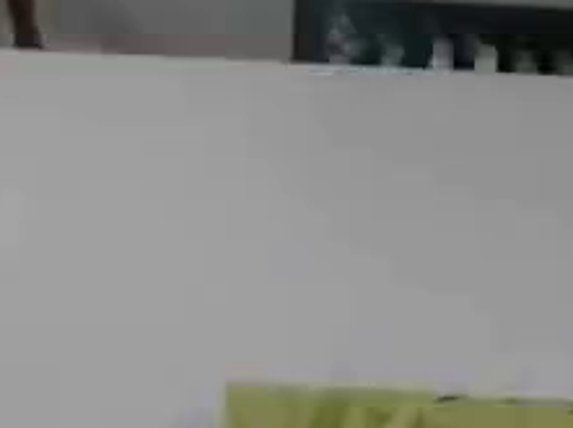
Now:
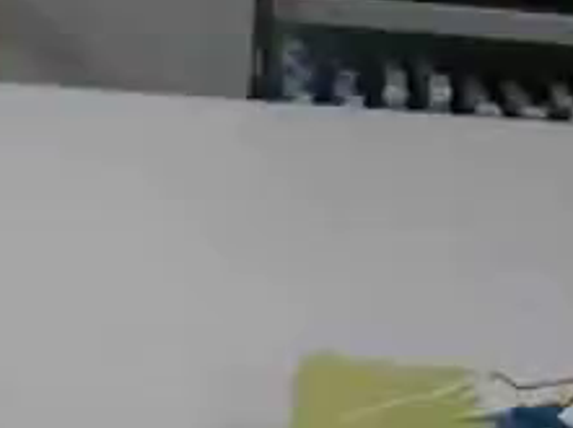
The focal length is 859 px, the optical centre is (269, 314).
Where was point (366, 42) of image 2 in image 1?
[411, 15]
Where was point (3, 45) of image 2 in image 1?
[63, 30]
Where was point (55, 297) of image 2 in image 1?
[31, 234]
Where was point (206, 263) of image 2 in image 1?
[181, 205]
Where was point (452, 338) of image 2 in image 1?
[407, 271]
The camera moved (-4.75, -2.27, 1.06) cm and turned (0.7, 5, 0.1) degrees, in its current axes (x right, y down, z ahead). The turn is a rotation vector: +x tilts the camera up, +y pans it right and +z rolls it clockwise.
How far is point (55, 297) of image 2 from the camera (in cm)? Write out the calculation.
In image 1: (31, 234)
Lens distortion: small
Without the rotation = (31, 234) rotated by (-0.7, -5, -0.1) degrees = (-52, 243)
Disparity in x = -52 − 55 = -107 px
Pixels from centre = -52 − 269 = -321 px
Depth = (focal length × move right − pixels from centre × move ahead) / disparity = (859 × (-4.75) − (-321) × 1.06) / (-107) = (-4080.25 − (-340.26)) / (-107) = -3739.99 / (-107) = 35.0 cm
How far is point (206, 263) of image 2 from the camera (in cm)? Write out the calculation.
In image 1: (181, 205)
Lens distortion: small
Without the rotation = (181, 205) rotated by (-0.7, -5, -0.1) degrees = (104, 215)
Disparity in x = 104 − 206 = -102 px
Pixels from centre = 104 − 269 = -165 px
Depth = (focal length × move right − pixels from centre × move ahead) / disparity = (859 × (-4.75) − (-165) × 1.06) / (-102) = (-4080.25 − (-174.9)) / (-102) = -3905.35 / (-102) = 38.3 cm
